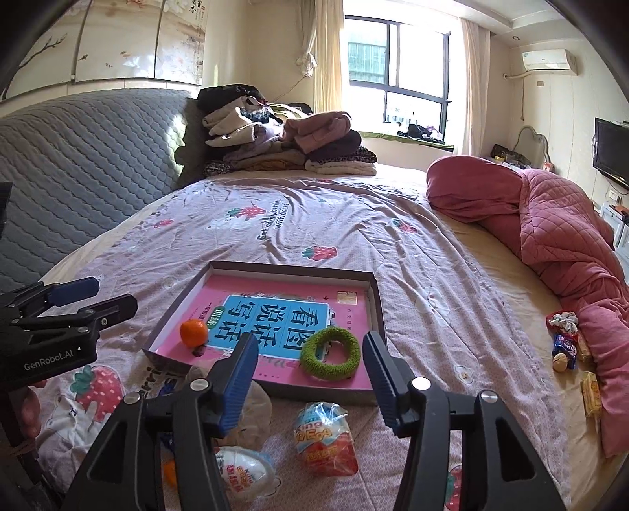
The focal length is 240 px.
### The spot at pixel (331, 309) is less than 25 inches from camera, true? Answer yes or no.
yes

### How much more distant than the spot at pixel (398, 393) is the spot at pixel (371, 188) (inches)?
31.7

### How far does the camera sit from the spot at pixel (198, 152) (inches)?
44.8

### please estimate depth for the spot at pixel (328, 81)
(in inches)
76.7

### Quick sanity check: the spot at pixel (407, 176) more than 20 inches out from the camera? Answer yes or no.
yes

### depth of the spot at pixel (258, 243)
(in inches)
21.1

